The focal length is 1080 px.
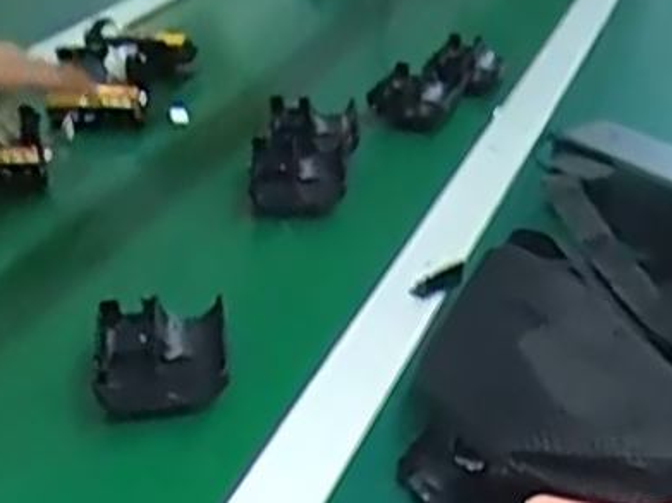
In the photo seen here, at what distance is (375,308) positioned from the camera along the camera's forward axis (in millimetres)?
664

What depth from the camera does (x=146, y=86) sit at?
0.880 m

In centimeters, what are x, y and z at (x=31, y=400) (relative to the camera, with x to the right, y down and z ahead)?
(-17.1, 8.4, 61.9)

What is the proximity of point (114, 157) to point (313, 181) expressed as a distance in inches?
8.32

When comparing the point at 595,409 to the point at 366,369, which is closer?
the point at 595,409

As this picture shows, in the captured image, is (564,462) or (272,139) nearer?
(564,462)

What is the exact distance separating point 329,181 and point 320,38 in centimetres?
94.3

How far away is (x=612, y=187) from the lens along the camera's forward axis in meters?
0.672

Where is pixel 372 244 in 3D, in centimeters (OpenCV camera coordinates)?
(2.5, -0.5, 73.3)

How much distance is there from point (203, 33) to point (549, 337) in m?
1.313

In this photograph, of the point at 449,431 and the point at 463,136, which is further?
the point at 463,136

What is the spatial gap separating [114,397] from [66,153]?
0.367m

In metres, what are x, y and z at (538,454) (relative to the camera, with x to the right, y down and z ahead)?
(0.086, 0.086, 0.452)

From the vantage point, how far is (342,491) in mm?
492

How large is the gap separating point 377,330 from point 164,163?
31.0 centimetres

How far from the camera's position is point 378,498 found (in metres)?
0.492

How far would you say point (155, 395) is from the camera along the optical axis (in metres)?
0.558

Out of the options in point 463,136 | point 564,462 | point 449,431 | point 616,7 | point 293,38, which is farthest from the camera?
point 293,38

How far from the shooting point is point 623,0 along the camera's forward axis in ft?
3.868

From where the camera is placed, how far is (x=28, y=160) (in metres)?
0.774

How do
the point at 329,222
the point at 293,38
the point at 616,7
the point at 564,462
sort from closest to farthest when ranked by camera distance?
the point at 564,462, the point at 329,222, the point at 616,7, the point at 293,38

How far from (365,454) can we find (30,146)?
1.289 ft

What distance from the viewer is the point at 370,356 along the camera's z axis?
0.675 meters
